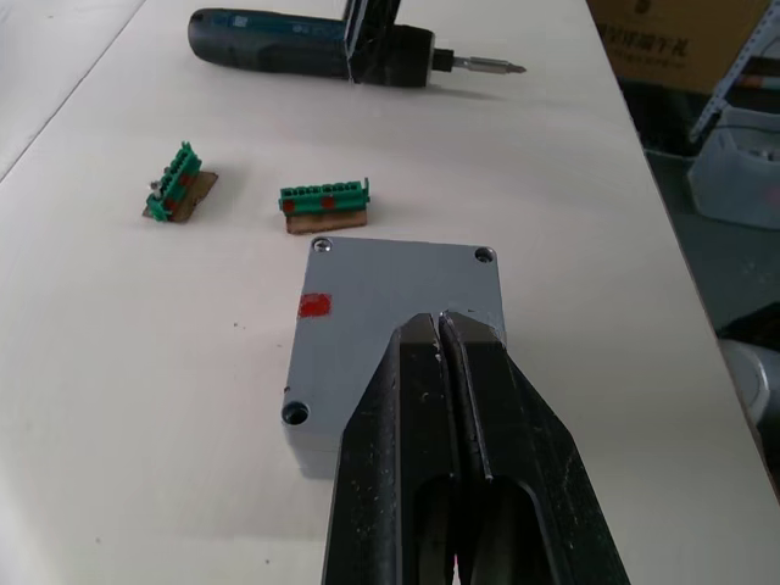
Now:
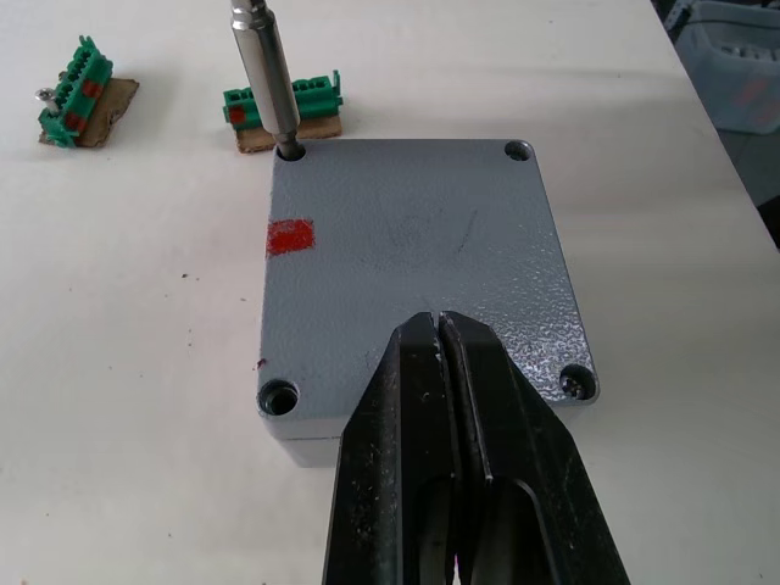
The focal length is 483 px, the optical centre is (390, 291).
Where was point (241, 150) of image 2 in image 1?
[289, 231]
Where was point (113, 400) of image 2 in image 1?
[174, 412]
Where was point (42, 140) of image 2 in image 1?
[144, 214]
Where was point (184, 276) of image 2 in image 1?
[235, 325]
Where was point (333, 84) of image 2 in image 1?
[363, 187]
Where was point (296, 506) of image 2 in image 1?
[299, 505]
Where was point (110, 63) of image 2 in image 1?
[199, 161]
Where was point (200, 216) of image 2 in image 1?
[252, 280]
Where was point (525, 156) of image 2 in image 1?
[490, 258]
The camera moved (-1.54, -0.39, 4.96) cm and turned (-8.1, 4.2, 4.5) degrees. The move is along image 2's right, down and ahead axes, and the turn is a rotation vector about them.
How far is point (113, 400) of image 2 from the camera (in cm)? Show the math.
In image 1: (174, 412)
Lens distortion: small
With the camera's turn undone = (174, 412) rotated by (8.1, -4.2, -4.5) degrees = (145, 362)
Shift in y = 362 - 400 = -38 px
Pixels from centre = 362 - 291 = 71 px
Depth = (focal length * move down - pixels from centre * move ahead) / shift = (483 * (-0.39) - 71 * 4.96) / (-38) = (-188.37 - 352.16) / (-38) = -540.53 / (-38) = 14.2 cm
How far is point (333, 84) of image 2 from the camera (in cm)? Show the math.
In image 1: (363, 187)
Lens distortion: small
With the camera's turn undone = (363, 187) rotated by (8.1, -4.2, -4.5) degrees = (314, 116)
Shift in y = 116 - 84 = 32 px
Pixels from centre = 116 - 291 = -175 px
Depth = (focal length * move down - pixels from centre * move ahead) / shift = (483 * (-0.39) - (-175) * 4.96) / 32 = (-188.37 - (-868)) / 32 = 679.63 / 32 = 21.2 cm
